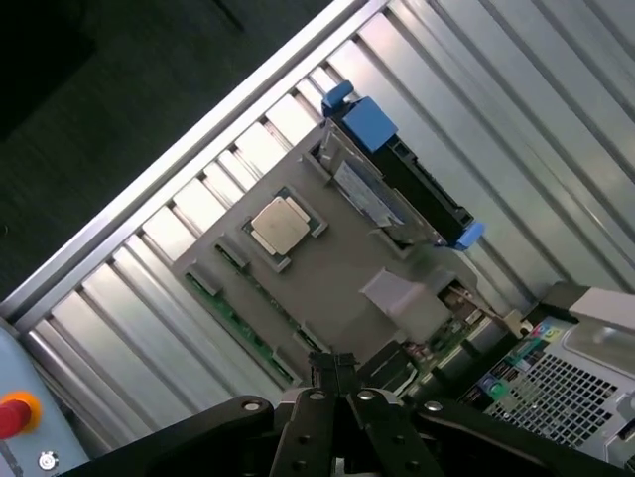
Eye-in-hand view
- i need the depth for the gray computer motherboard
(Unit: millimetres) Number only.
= 370
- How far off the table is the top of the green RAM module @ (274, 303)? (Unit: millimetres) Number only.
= 29
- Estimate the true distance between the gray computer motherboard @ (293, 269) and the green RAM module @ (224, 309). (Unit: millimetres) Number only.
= 72
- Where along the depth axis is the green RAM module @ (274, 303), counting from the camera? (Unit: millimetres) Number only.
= 368
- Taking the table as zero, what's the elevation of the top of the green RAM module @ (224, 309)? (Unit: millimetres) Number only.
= 34
